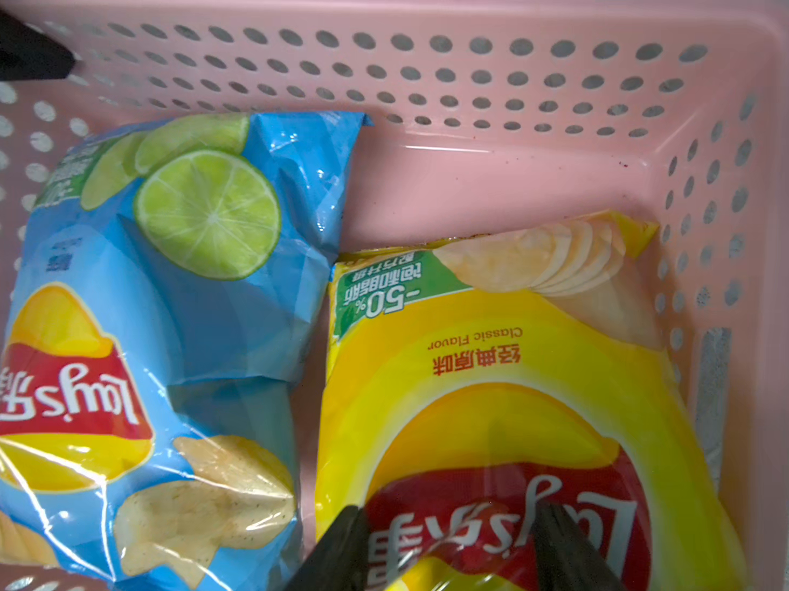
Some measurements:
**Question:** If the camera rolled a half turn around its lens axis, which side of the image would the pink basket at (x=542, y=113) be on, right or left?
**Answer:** Left

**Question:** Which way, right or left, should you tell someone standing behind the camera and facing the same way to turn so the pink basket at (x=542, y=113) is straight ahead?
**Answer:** Right

